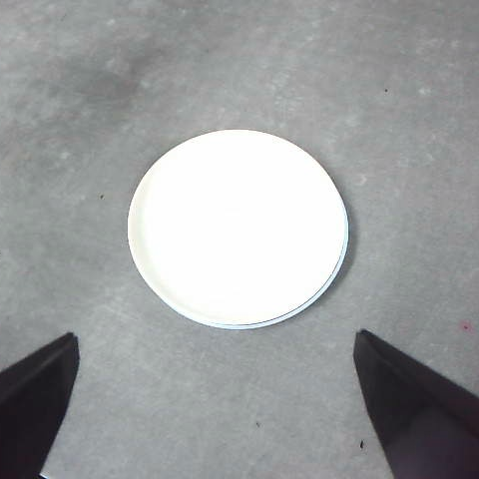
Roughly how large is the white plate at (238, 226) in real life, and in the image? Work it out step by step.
Physical size ≈ 20.5 cm
Opposite edges: (164, 302), (310, 156)
Size in pixels = sqrt((310 - 164)^2 + (302 - 156)^2) = 206 px
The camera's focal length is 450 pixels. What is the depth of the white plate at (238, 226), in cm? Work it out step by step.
Depth = focal length * physical size / size in pixels = 450 * 20.5 / 206 = 44.8 cm
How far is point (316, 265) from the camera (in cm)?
41.3
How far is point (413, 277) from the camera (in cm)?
40.7
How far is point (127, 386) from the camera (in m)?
0.395
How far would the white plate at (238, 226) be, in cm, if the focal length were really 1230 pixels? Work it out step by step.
Depth = focal length * physical size / size in pixels = 1230 * 20.5 / 206 = 122.4 cm
